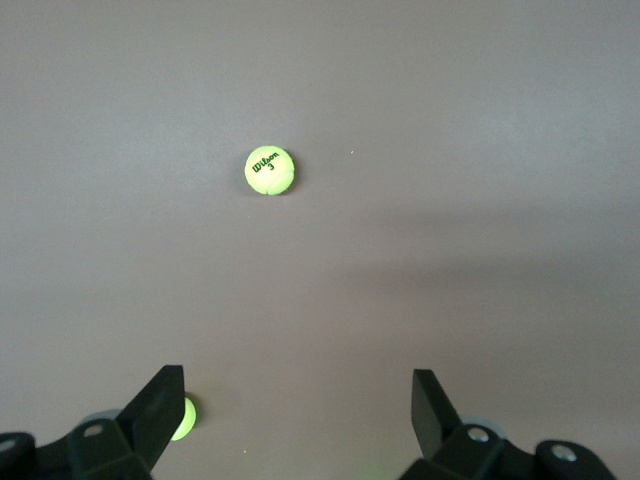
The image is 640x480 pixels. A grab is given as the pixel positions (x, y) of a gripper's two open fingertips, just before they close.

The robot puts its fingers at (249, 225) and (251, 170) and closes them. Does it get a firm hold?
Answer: No

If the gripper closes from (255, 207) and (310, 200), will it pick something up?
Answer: No

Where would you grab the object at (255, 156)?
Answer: [[266, 201], [274, 140]]

